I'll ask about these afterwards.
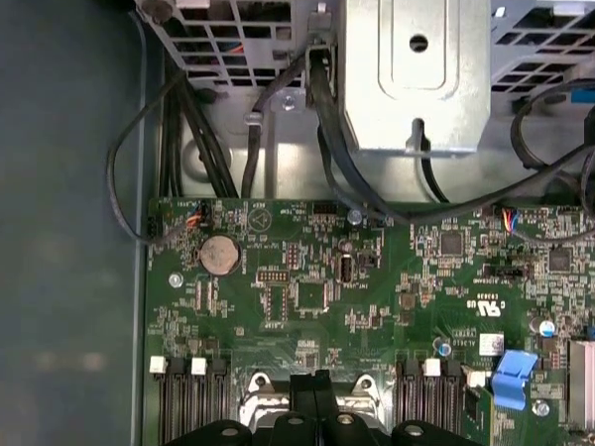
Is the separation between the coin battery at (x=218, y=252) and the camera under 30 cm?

Yes

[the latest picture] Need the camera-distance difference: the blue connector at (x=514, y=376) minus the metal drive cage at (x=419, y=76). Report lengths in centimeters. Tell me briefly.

Around 7.5 cm deeper.

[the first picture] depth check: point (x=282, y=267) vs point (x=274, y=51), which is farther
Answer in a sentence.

It's point (x=282, y=267).

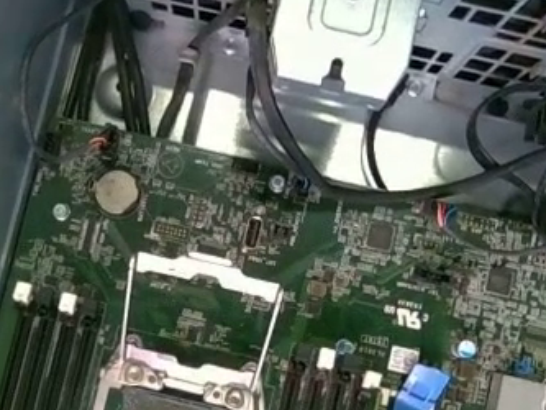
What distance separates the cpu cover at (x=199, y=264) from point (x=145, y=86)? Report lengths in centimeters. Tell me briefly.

About 9.7 cm.

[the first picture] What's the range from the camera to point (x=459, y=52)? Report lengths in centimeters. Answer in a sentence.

It's roughly 13.0 cm from the lens.

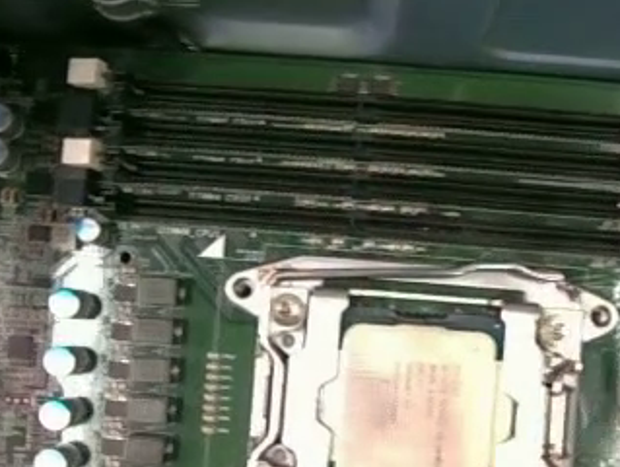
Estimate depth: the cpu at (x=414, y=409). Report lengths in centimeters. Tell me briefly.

Depth: 19.0 cm.

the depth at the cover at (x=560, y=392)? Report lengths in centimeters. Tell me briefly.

Roughly 19.1 cm.

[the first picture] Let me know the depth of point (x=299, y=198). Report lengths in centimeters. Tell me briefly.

22.4 cm, roughly.

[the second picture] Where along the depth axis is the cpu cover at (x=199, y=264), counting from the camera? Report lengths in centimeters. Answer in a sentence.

I'd say 29.5 cm.

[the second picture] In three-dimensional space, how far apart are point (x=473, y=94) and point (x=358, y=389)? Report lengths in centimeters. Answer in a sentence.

That's roughly 15.8 cm.

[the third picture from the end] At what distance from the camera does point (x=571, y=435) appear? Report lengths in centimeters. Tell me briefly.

Depth: 20.7 cm.

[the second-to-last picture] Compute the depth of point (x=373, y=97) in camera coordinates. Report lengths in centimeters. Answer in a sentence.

It's 23.2 cm away.

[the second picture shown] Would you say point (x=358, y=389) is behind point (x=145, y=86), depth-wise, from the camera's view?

No

